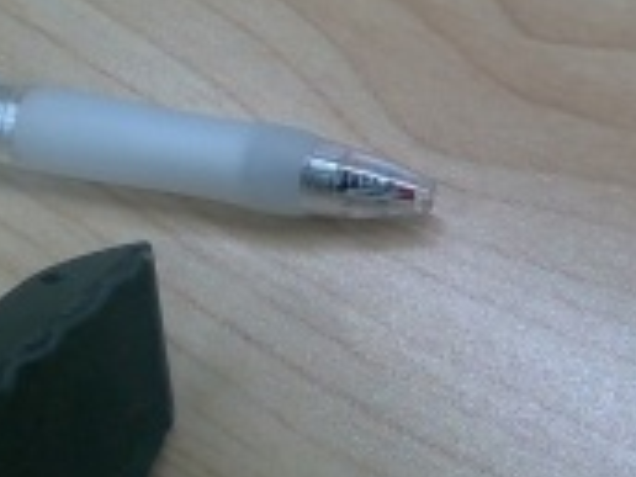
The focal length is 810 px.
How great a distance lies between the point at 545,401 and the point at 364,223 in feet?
0.110

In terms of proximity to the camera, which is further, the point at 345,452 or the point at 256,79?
the point at 256,79

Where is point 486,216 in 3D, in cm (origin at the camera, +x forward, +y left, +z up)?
(10.6, -2.3, 0.3)

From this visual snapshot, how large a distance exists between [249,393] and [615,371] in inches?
1.77

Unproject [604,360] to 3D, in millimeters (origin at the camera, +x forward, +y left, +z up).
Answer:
(95, -35, -15)

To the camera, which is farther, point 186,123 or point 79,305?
point 186,123

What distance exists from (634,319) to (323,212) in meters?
0.042

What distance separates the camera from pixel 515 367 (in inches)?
3.81

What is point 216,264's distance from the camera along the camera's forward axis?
111 mm

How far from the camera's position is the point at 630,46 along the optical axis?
0.113 metres

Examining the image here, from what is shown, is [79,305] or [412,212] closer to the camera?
[79,305]

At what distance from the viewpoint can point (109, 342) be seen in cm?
7.8

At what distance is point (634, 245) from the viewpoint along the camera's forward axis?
10.0 centimetres

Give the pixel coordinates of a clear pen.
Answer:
(75,127)

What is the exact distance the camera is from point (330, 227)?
0.361 feet

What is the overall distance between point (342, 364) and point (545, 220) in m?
0.033

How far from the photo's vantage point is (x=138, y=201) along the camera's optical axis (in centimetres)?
11.7

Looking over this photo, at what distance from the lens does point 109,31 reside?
13.2 cm
